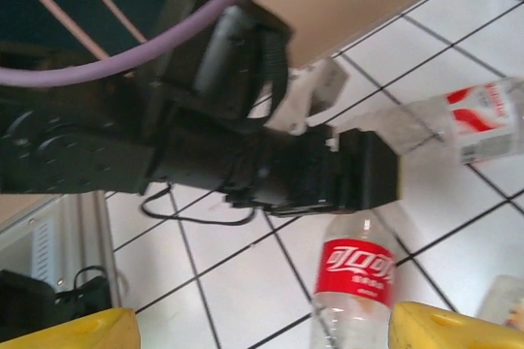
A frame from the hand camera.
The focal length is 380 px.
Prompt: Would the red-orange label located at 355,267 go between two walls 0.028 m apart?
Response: no

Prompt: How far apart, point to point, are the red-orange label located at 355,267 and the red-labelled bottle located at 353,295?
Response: roughly 0.021 m

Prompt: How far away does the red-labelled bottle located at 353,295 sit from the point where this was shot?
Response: Depth: 0.290 m.

